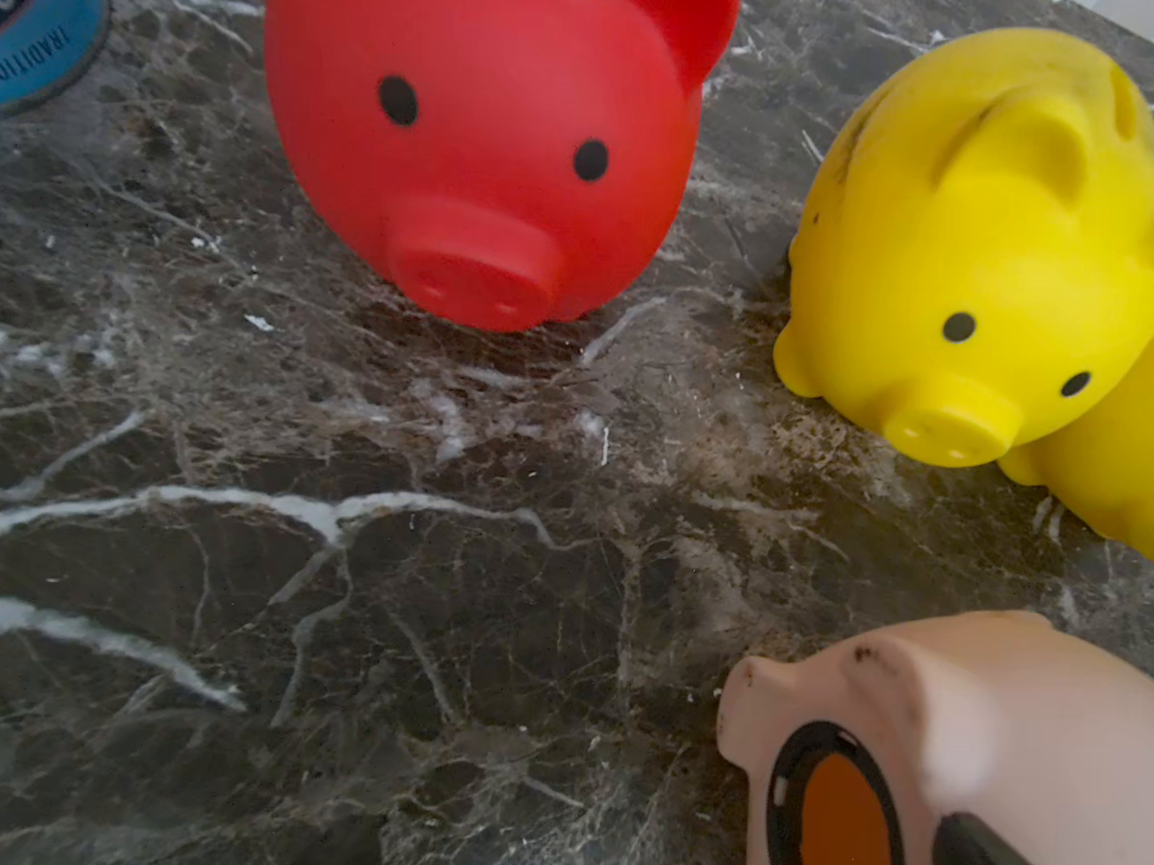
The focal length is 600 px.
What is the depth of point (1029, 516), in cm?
24.1
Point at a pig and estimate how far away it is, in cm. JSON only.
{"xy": [998, 254], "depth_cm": 14.1}
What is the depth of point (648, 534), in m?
0.19
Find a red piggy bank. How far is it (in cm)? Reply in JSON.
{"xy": [491, 113], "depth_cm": 11.1}
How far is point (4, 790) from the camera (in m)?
0.13
